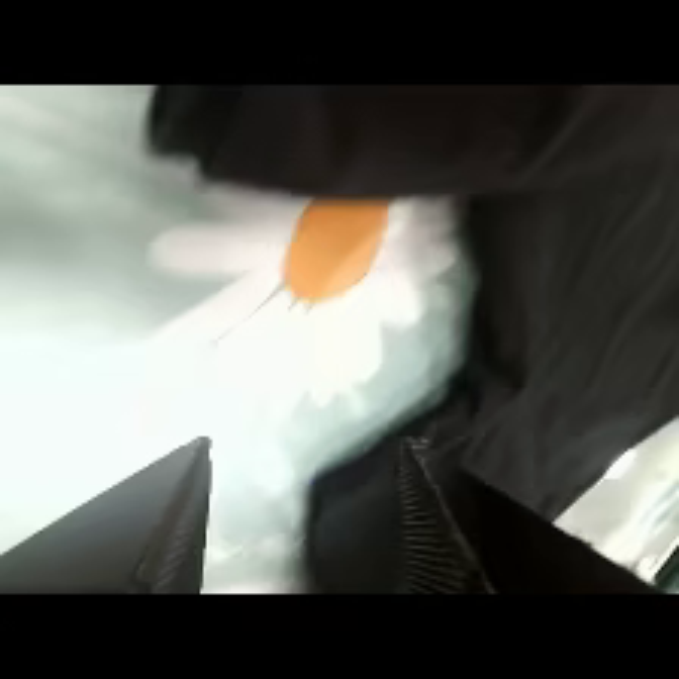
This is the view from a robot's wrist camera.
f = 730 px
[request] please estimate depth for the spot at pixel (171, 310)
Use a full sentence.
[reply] The spot at pixel (171, 310) is at a depth of 18.6cm.
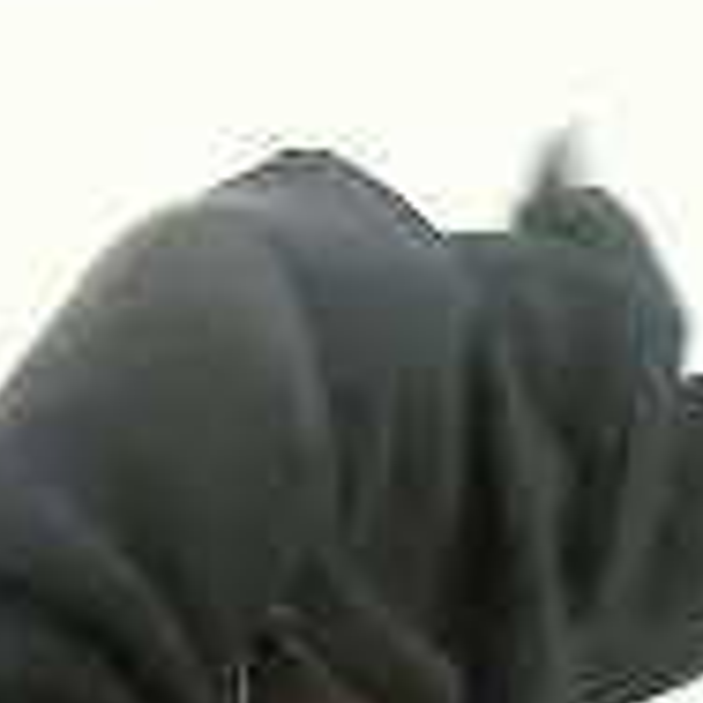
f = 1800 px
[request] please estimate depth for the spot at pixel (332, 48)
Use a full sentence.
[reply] The spot at pixel (332, 48) is at a depth of 81.9cm.
